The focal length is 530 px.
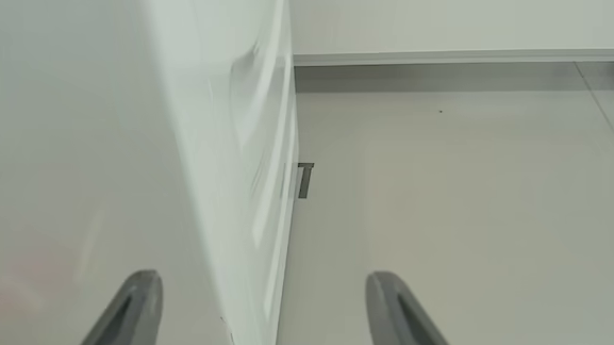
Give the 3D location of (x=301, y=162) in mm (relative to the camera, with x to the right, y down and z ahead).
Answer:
(-11, -15, 800)

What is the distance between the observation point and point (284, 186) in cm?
62.9

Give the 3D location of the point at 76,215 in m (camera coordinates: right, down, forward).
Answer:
(-0.124, 0.021, 0.269)

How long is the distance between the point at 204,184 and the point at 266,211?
217 mm

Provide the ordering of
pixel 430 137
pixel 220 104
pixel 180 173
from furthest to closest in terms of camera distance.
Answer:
1. pixel 430 137
2. pixel 220 104
3. pixel 180 173

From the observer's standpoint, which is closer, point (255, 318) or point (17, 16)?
point (17, 16)

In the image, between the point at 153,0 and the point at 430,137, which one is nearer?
the point at 153,0

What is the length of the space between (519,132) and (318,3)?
1.159 ft

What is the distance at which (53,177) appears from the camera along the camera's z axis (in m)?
0.26

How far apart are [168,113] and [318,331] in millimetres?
374

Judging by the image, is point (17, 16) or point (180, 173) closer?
point (17, 16)

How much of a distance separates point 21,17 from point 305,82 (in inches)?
31.48

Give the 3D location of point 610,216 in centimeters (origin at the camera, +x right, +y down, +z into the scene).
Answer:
(36.8, 5.6, 68.7)

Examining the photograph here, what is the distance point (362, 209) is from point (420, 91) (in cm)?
32.2

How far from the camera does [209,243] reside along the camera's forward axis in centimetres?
28.3

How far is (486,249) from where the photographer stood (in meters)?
0.65

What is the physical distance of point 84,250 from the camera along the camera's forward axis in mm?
284

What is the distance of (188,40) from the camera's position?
256 mm

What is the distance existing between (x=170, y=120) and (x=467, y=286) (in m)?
0.46

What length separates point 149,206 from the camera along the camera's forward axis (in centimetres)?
26.4

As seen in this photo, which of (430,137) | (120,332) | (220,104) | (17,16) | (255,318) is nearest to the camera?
(120,332)

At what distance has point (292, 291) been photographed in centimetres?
59.8

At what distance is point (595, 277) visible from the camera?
0.60 meters
